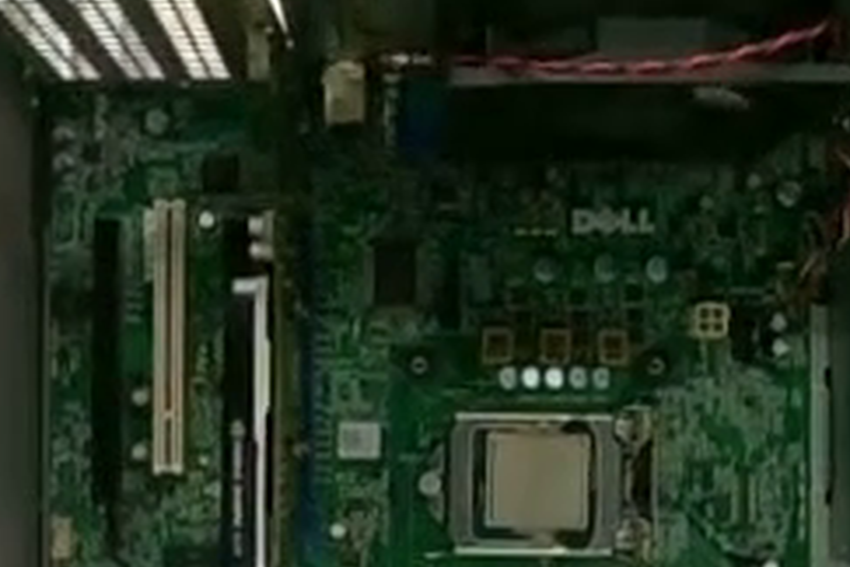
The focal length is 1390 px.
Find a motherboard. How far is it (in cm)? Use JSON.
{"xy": [404, 397], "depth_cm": 44.0}
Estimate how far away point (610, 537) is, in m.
0.433
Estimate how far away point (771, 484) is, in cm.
44.0
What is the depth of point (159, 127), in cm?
44.0
